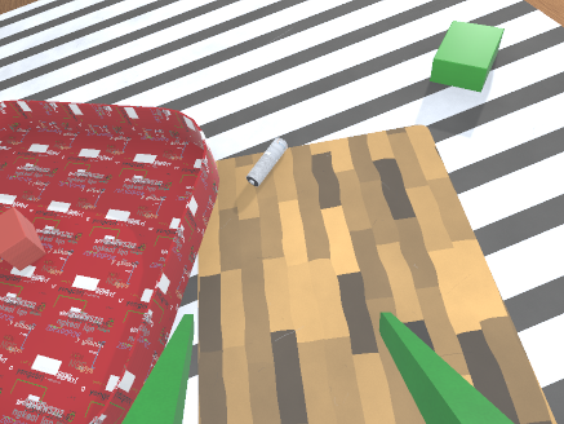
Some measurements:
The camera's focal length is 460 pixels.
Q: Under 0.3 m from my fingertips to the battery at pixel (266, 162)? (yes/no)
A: yes
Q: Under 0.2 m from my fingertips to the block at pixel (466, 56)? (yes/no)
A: no
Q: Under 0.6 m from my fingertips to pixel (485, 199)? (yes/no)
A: yes
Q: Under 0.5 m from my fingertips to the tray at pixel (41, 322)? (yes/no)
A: yes
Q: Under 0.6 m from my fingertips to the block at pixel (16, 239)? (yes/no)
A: yes
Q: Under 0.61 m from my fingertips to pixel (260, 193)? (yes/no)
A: yes
